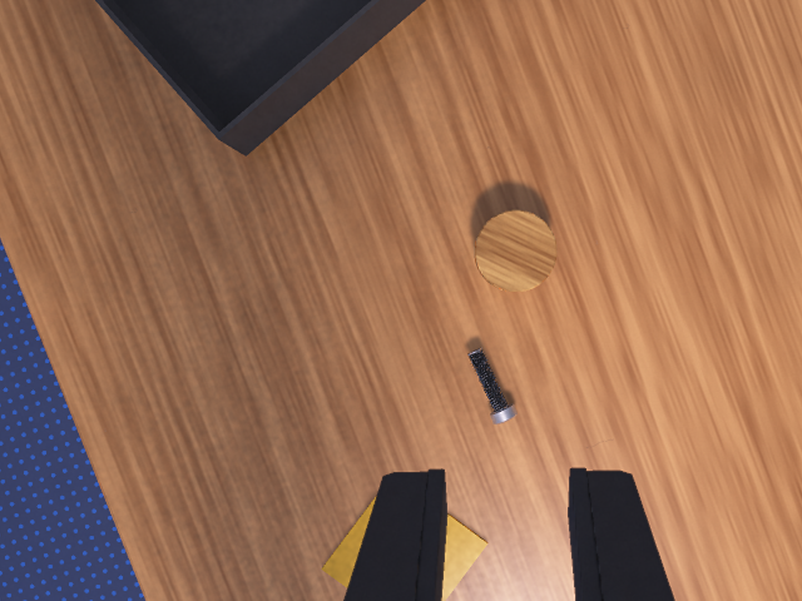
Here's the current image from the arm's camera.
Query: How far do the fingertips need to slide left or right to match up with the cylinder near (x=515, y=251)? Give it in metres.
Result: Right by 0.006 meters.
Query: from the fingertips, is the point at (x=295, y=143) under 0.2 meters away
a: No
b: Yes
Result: a: No
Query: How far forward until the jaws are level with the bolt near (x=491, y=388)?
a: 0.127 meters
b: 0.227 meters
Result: b: 0.227 meters
